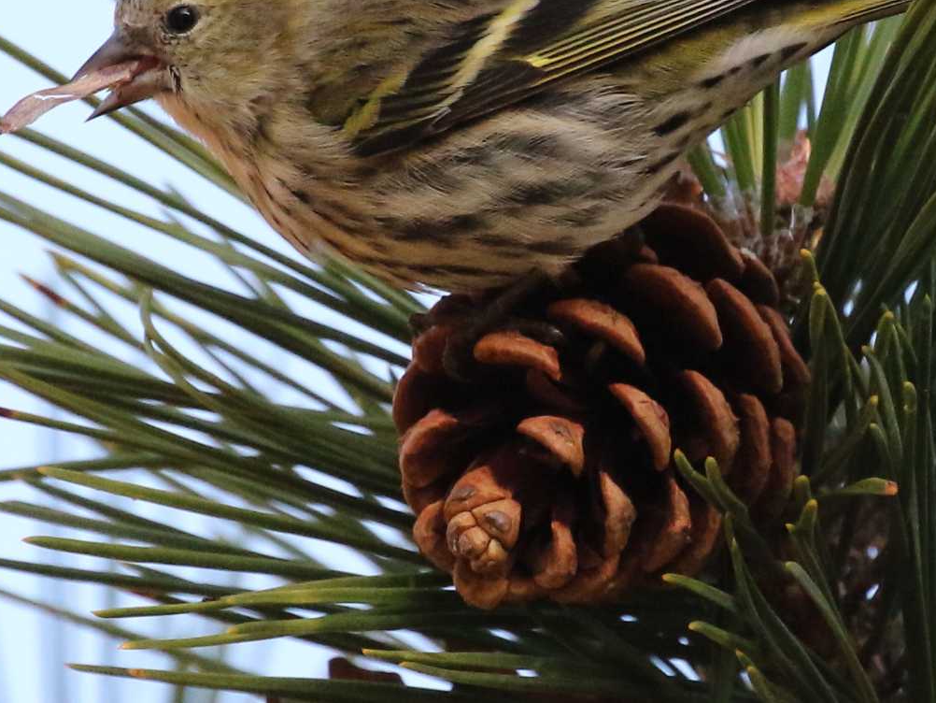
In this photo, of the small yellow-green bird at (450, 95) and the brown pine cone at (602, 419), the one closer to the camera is the brown pine cone.
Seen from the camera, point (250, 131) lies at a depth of 429 millimeters.
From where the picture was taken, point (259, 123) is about 429 millimeters away.
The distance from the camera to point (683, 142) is 369 millimeters.
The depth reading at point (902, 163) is 325 millimeters.
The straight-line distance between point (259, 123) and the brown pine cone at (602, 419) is 112 millimeters.
